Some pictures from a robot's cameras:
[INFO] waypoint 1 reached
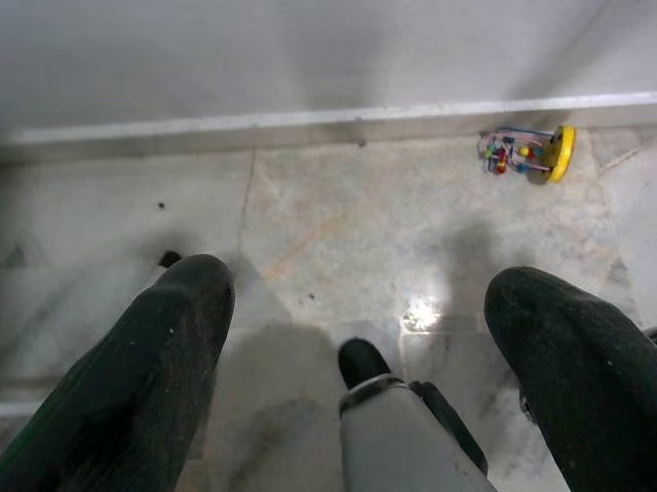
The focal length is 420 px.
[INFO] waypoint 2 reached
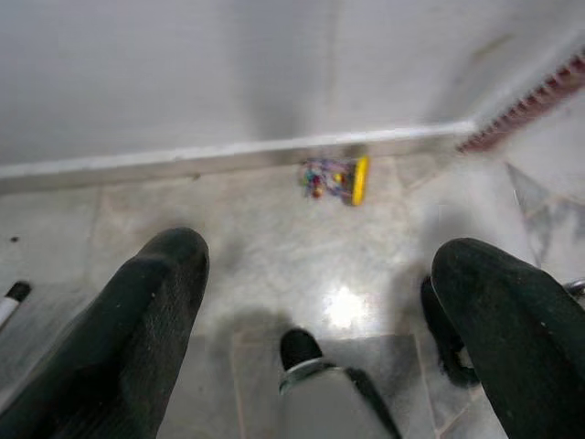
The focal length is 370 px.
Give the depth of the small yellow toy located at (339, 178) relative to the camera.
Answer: 26.9 inches
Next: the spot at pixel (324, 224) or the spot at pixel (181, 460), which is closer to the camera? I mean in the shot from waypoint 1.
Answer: the spot at pixel (181, 460)
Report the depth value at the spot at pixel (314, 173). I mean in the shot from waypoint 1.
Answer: 26.9 inches
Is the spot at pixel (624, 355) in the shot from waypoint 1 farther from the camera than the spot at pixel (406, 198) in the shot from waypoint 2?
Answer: no
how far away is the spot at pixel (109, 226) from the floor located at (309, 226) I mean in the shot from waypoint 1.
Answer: 13.0 inches
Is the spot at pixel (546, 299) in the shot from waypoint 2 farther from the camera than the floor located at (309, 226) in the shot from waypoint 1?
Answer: no
